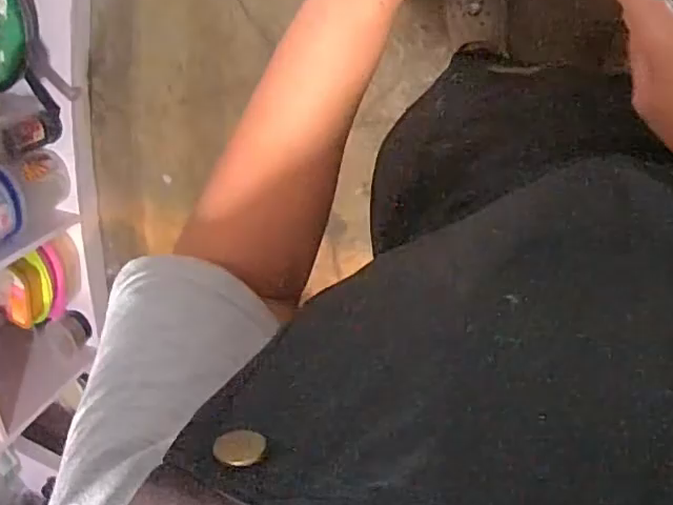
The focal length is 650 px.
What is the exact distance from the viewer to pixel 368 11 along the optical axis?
32.7 cm

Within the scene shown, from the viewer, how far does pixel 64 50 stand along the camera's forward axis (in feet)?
4.471

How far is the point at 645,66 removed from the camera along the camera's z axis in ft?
0.921

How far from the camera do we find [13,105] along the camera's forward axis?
1.318m

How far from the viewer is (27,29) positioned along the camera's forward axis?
51.64 inches
